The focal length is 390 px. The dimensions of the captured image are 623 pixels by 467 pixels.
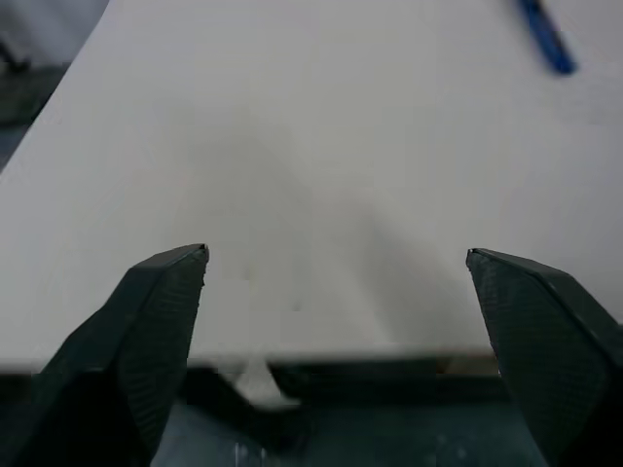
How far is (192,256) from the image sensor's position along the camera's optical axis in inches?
3.58

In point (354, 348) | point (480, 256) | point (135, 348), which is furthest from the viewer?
point (354, 348)

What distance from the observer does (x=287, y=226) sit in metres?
0.166

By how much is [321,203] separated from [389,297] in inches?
2.10

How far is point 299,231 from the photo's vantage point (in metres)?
0.164

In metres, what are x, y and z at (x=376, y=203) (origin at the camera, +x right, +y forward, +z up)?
(0.029, 0.166, 0.013)

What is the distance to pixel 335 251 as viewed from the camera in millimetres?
156

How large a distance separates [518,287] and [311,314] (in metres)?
0.080

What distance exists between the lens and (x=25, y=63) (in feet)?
3.031

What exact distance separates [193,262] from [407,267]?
8.5 cm

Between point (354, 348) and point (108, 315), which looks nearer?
point (108, 315)

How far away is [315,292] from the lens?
147mm

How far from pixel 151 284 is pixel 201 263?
28 mm

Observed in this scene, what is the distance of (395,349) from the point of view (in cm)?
13.4

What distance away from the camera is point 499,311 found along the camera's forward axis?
0.277ft

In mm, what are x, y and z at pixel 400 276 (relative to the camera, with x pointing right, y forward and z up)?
(34, 144, -16)

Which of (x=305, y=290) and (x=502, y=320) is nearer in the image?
(x=502, y=320)

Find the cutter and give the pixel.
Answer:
(546,34)
